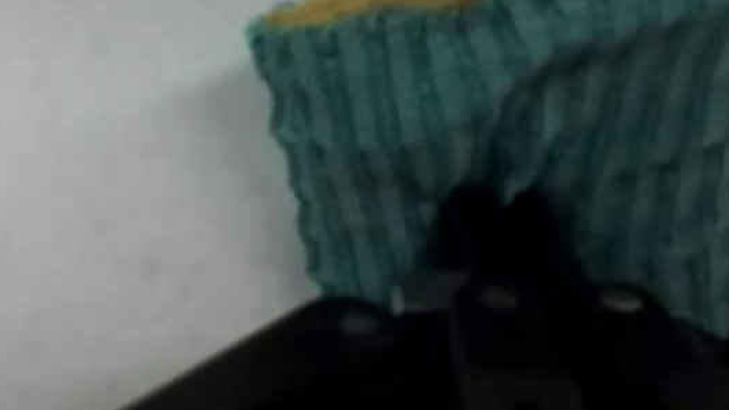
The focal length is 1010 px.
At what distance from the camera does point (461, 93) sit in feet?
0.480

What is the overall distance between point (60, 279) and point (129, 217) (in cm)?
1.8

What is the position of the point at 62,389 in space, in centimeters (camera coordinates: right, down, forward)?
(-5.7, 3.5, 19.0)

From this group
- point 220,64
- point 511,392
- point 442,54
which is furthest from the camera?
point 220,64

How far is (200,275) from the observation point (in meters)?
0.182

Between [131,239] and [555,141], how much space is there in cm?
7.6

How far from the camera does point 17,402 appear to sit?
0.626 ft

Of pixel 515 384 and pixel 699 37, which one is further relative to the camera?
pixel 699 37

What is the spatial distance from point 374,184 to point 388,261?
0.014 metres

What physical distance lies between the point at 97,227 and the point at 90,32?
0.035 metres

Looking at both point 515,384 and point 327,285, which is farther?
point 327,285

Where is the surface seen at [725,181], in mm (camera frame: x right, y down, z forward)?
(56, -4, 162)

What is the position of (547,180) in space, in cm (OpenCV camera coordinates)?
(2.8, -0.4, 15.8)

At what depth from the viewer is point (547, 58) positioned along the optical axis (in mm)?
145

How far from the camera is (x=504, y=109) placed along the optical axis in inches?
5.92

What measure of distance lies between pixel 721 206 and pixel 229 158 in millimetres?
81

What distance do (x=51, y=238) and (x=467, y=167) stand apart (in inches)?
2.97

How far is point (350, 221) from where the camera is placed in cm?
16.0

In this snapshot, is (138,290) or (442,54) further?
(138,290)

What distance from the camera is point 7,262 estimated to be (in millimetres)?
179

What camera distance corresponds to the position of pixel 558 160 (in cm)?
15.7

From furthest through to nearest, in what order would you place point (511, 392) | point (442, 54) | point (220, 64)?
point (220, 64) → point (442, 54) → point (511, 392)

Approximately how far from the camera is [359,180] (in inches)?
6.15
